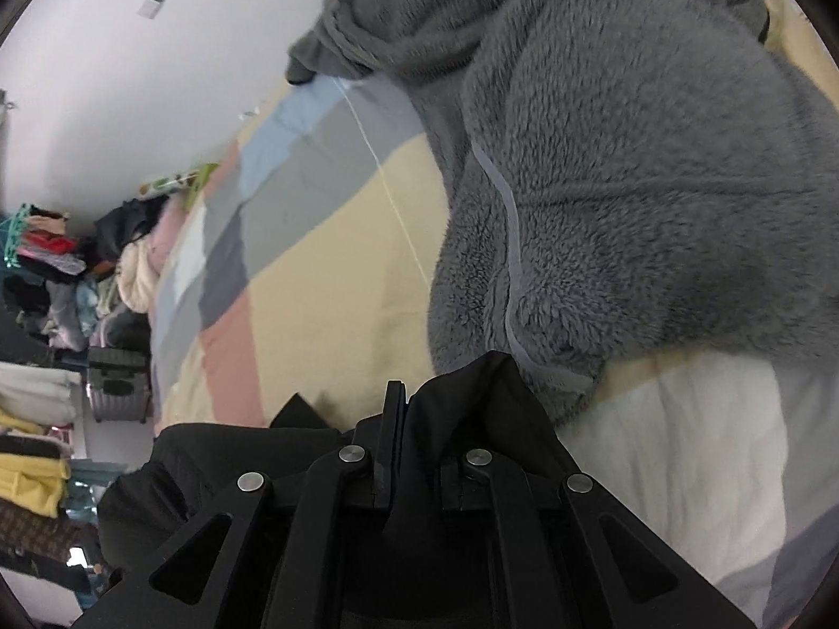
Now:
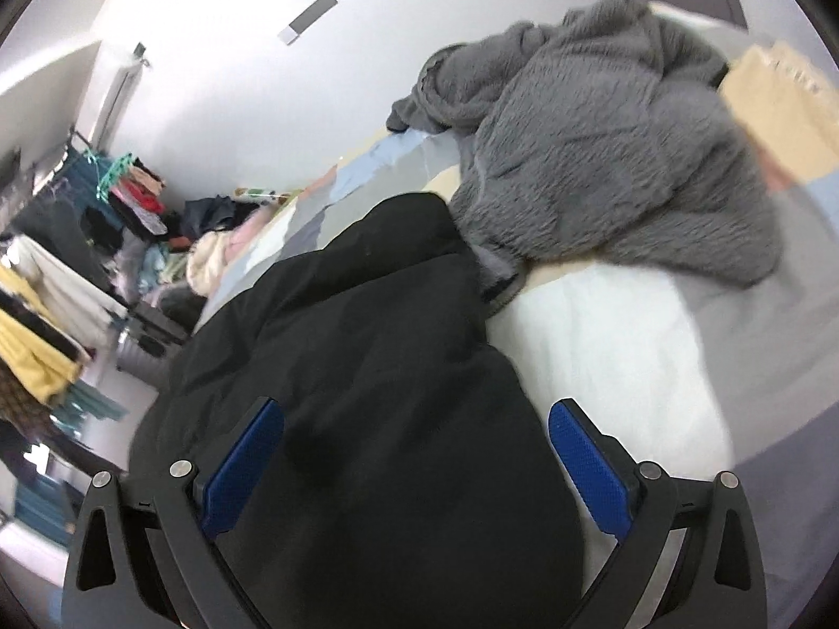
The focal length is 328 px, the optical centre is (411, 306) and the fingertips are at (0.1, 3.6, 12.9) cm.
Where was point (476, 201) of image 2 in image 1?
[508, 247]
